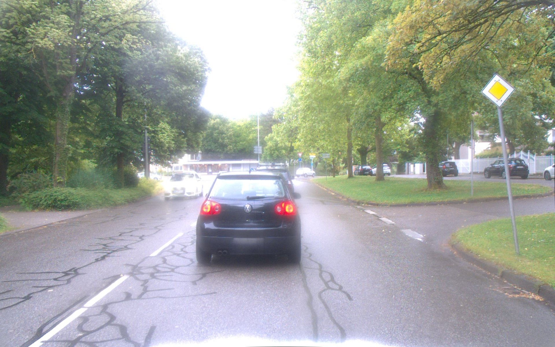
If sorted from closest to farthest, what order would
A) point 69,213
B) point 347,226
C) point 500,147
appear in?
point 347,226, point 69,213, point 500,147

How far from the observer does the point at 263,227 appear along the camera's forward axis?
7063mm

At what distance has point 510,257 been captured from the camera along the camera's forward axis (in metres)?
7.57

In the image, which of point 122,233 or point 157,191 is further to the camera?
point 157,191

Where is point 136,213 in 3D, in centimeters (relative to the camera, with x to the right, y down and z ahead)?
(-540, 151, 1730)

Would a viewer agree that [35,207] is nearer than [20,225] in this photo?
No

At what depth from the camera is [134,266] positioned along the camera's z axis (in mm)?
7494

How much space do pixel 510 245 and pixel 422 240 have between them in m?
1.95

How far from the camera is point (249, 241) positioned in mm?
7029

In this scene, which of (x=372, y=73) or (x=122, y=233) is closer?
(x=122, y=233)

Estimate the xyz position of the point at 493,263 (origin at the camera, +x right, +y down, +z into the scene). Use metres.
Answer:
(3.38, 1.42, 7.46)

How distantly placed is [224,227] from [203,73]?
77.2ft

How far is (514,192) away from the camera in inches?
757

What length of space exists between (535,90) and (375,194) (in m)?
8.57

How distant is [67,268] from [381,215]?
34.8ft

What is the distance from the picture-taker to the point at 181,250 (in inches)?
349

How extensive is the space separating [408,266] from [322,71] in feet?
91.2

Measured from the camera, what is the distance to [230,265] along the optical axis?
7.41 m

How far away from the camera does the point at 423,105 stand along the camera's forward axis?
19.0 meters

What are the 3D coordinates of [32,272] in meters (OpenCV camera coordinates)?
(-3.89, 1.51, 7.27)

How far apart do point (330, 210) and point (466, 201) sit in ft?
18.2

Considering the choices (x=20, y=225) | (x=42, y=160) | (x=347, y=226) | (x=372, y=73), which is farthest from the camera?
(x=42, y=160)

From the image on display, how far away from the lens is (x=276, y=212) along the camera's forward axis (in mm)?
7177
